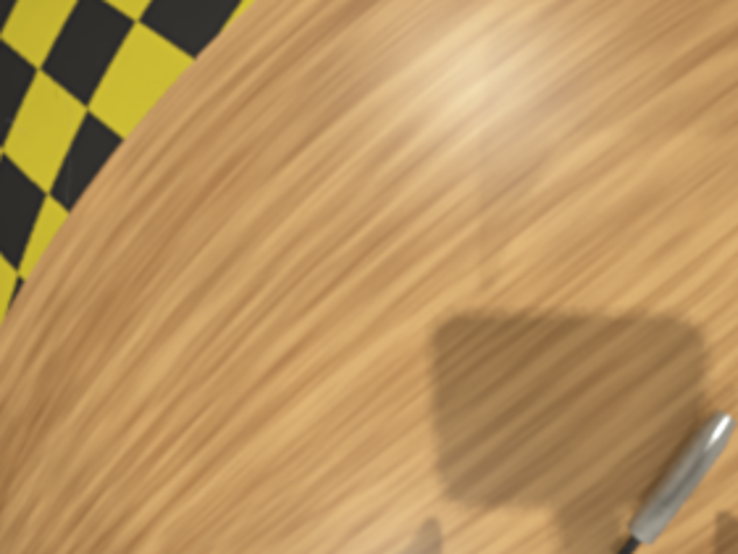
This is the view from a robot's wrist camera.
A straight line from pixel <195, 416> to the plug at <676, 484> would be 0.133 metres long.
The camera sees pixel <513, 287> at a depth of 0.137 metres.
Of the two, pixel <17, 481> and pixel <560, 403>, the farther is pixel <17, 481>.
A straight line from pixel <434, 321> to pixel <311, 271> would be 0.034 metres long.
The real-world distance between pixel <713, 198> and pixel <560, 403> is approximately 0.064 metres.
